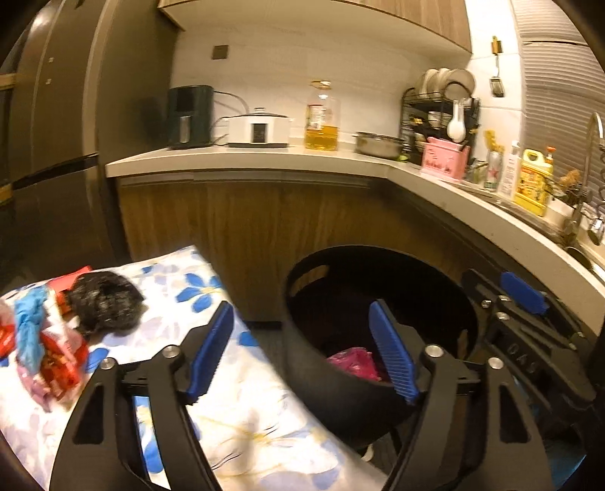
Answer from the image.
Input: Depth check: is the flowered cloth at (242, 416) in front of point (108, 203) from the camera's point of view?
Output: Yes
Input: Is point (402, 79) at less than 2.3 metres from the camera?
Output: Yes
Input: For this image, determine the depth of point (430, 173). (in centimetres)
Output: 68.8 centimetres
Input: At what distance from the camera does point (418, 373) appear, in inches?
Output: 2.5 inches
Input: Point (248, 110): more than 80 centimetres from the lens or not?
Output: Yes
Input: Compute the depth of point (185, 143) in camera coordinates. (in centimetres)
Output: 83.8 centimetres
